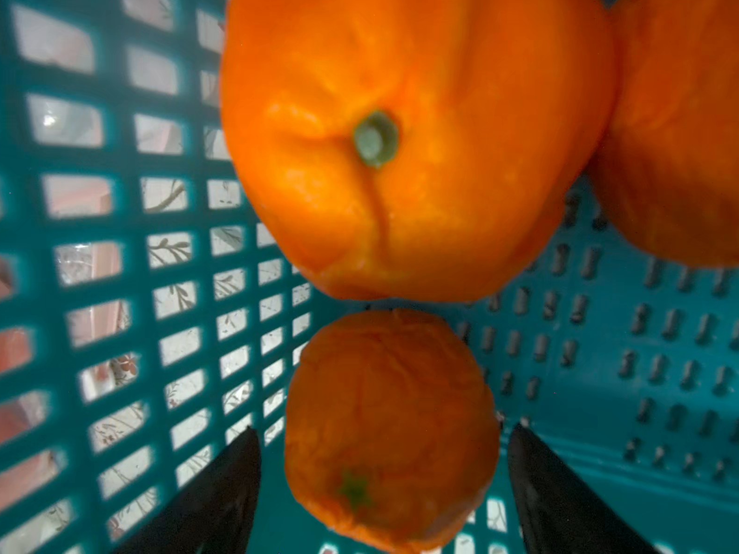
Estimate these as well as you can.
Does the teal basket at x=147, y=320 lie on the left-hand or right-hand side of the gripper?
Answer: left
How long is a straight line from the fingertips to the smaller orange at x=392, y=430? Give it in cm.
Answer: 2.1 centimetres
